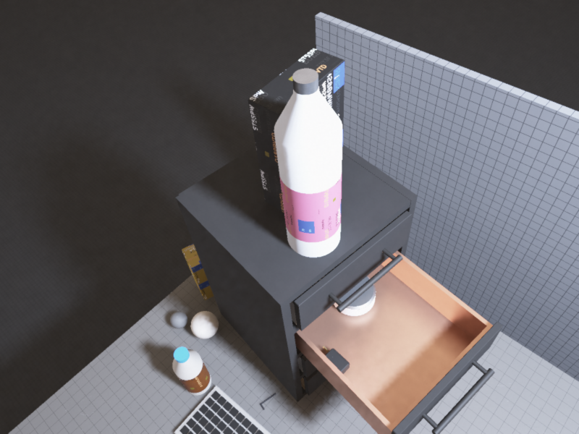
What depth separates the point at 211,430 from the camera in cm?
103.4

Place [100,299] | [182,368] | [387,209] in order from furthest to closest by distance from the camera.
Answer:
[100,299] > [182,368] > [387,209]

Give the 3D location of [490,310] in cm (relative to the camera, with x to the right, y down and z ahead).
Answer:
(59.3, 27.7, 141.5)

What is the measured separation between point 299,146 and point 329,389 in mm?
693

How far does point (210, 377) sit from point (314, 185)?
26.09 inches

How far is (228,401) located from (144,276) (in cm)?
130.4

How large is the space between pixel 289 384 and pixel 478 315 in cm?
42.2

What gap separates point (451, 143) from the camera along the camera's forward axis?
1116 mm

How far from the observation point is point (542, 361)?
3.580 ft

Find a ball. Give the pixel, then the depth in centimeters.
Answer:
(204, 325), 113.9 centimeters

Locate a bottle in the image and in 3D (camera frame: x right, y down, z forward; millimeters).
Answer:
(310, 167), at (26, -63, 611)

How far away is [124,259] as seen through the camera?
2.320 metres

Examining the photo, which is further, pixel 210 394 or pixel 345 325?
pixel 210 394

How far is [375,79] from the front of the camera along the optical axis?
1.157 meters

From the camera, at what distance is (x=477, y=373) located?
108.4cm

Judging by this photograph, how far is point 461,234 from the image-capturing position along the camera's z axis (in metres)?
1.293

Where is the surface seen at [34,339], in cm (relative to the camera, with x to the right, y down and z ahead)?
(-111.0, 53.4, 208.5)

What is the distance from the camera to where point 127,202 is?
2.553 metres

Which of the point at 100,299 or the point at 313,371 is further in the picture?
the point at 100,299
